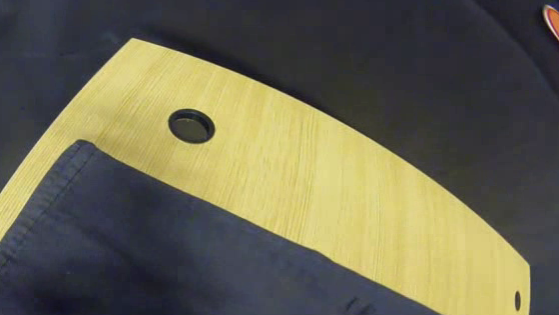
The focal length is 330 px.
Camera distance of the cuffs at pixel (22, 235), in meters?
about 0.186 m
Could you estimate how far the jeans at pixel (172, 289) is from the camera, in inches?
about 8.9 in
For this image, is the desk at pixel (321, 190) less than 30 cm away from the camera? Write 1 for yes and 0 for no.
0
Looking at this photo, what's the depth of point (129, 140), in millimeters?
about 303 mm
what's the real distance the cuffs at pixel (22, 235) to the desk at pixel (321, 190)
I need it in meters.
about 0.323 m
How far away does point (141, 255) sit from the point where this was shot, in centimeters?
about 23.1 cm
